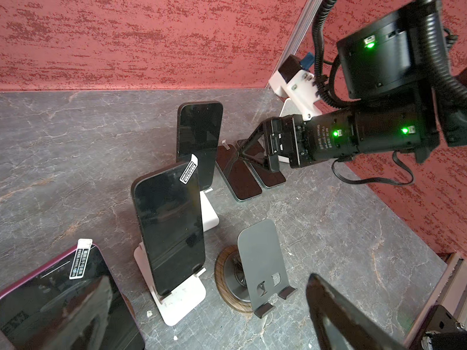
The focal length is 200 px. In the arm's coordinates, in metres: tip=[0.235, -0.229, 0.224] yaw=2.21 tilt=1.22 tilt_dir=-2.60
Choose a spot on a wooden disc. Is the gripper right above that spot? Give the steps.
Wooden disc: at (220, 279)
Spot straight below the gripper: (162, 336)
Gap right in the picture ~ 0.078 m
Gap up in the picture ~ 0.066 m
Picture right, in the arm's axes = (cos(yaw), sin(yaw)) = (cos(2.21), sin(2.21)) = (-0.597, 0.803)
Picture up, in the arm's axes = (-sin(yaw), cos(yaw)) = (-0.803, -0.597)
Move = gap right * picture right + gap up * picture up = 0.078 * (-0.597, 0.803) + 0.066 * (-0.803, -0.597) = (-0.100, 0.023) m
Target = tip + move = (0.235, -0.229) + (-0.100, 0.023) = (0.135, -0.206) m
Length of the move = sqrt((-0.100)**2 + 0.023**2) = 0.103 m
Lined up (within 0.02 m)? 0.103 >= 0.02, so no
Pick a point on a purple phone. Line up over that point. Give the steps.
Purple phone: at (52, 302)
Spot straight below the gripper: (162, 336)
Gap right in the picture ~ -0.096 m
Gap up in the picture ~ 0.009 m
Picture right, in the arm's axes = (cos(yaw), sin(yaw)) = (cos(2.21), sin(2.21)) = (-0.597, 0.803)
Picture up, in the arm's axes = (-sin(yaw), cos(yaw)) = (-0.803, -0.597)
Move = gap right * picture right + gap up * picture up = -0.096 * (-0.597, 0.803) + 0.009 * (-0.803, -0.597) = (0.050, -0.082) m
Target = tip + move = (0.235, -0.229) + (0.050, -0.082) = (0.285, -0.311) m
Length of the move = sqrt(0.050**2 + (-0.082)**2) = 0.096 m
Lined up to begin with (within 0.02 m)? 0.096 >= 0.02, so no
